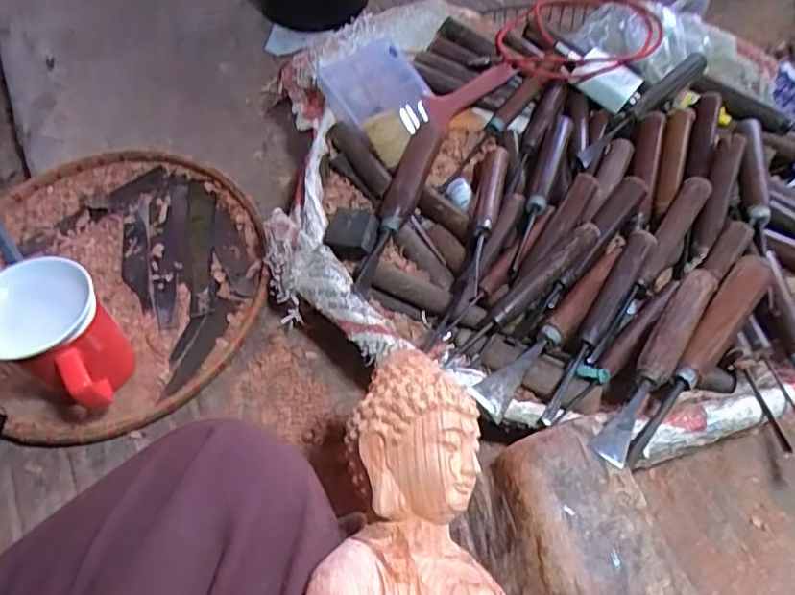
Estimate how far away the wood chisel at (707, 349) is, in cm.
42.2
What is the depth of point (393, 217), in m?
0.50
